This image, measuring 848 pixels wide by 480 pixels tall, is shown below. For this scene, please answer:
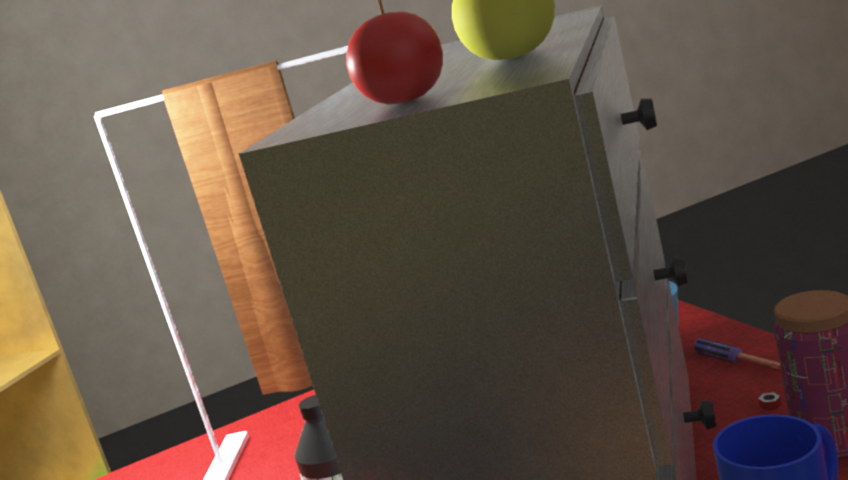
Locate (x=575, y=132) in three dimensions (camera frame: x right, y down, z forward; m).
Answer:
(0.097, -0.069, 0.626)

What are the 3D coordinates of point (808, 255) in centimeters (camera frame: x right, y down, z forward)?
(143.7, 5.8, 364.5)

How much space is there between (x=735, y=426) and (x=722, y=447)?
0.074ft

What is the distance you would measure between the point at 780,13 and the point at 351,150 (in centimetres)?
441.0

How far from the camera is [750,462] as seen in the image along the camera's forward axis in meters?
0.843

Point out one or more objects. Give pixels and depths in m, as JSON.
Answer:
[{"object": "nut", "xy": [769, 401], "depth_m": 1.044}, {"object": "jar", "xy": [815, 359], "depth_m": 0.898}]

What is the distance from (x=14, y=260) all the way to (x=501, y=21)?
1.131 m

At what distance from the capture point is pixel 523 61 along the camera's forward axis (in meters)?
0.761

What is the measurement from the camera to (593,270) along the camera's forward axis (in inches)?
25.72

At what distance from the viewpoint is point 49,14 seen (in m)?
3.446

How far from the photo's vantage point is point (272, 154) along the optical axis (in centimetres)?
67.6

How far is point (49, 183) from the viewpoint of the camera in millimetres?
3538

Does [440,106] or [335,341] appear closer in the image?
[440,106]

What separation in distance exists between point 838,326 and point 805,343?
3.3 cm

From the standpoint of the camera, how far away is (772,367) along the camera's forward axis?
1.114 m

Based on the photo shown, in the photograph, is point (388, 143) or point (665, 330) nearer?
point (388, 143)

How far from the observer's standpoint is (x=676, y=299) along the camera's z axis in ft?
3.941

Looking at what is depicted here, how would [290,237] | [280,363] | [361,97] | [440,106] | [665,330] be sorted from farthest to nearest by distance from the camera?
[280,363]
[665,330]
[361,97]
[290,237]
[440,106]
